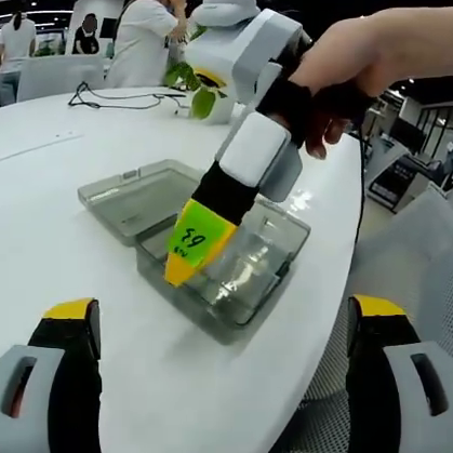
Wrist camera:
[request] How wide does the green sticker at x=200, y=229 measure? (in inches) Number only.
[reply] 1.0
[request] what is distance of the green sticker at x=200, y=229 to the camera
(in inches) Number only.
[reply] 5.2
